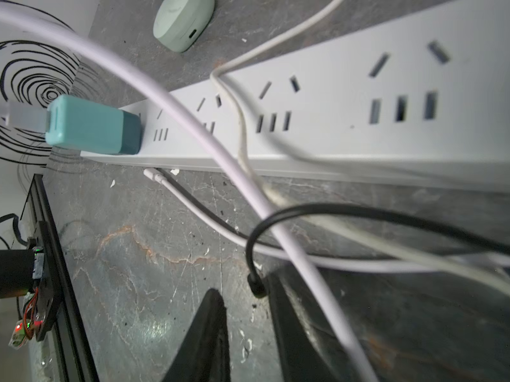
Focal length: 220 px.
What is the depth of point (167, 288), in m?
0.156
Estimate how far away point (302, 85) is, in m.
0.089
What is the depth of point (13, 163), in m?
0.479
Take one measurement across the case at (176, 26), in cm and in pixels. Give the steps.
True size ≈ 4.9 cm
Edge pixels: (153, 26), (206, 26)
Size in pixels = 206 − 153 = 53 px
